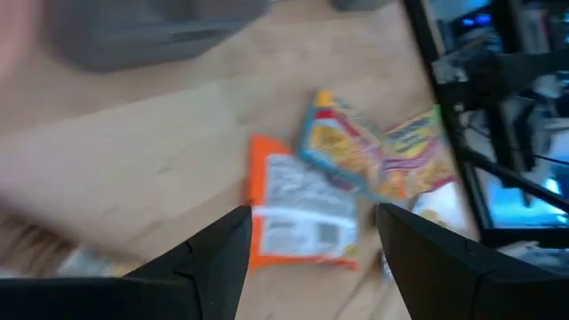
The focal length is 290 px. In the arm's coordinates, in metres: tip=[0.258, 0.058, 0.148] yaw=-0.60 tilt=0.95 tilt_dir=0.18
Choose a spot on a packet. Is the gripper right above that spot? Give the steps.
Packet: at (303, 208)
Spot straight below the gripper: (157, 226)
Offset right in the image ≈ 0.120 m
Offset up in the image ≈ 0.019 m
Image right, in the arm's axes = (cos(yaw), sin(yaw)) = (cos(-0.60), sin(-0.60)) = (0.825, -0.565)
Image up, in the arm's axes = (-sin(yaw), cos(yaw)) = (0.565, 0.825)
Move = offset right × image right + offset up × image up = 0.120 × (0.825, -0.565) + 0.019 × (0.565, 0.825) = (0.110, -0.052) m
Target = tip + move = (0.258, 0.058) + (0.110, -0.052) = (0.368, 0.006) m
Length of the move = √(0.110² + (-0.052)²) = 0.122 m
Lined up (within 0.02 m)? 0.122 ≥ 0.02, so no
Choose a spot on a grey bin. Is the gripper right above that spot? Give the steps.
Grey bin: at (111, 35)
Spot straight below the gripper: (157, 226)
Offset right in the image ≈ -0.061 m
Offset up in the image ≈ 0.094 m
Image right, in the arm's axes = (cos(yaw), sin(yaw)) = (cos(-0.60), sin(-0.60)) = (0.825, -0.565)
Image up, in the arm's axes = (-sin(yaw), cos(yaw)) = (0.565, 0.825)
Move = offset right × image right + offset up × image up = -0.061 × (0.825, -0.565) + 0.094 × (0.565, 0.825) = (0.003, 0.112) m
Target = tip + move = (0.258, 0.058) + (0.003, 0.112) = (0.261, 0.170) m
Length of the move = √(0.003² + 0.112²) = 0.112 m
Lined up (within 0.02 m)? 0.112 ≥ 0.02, so no
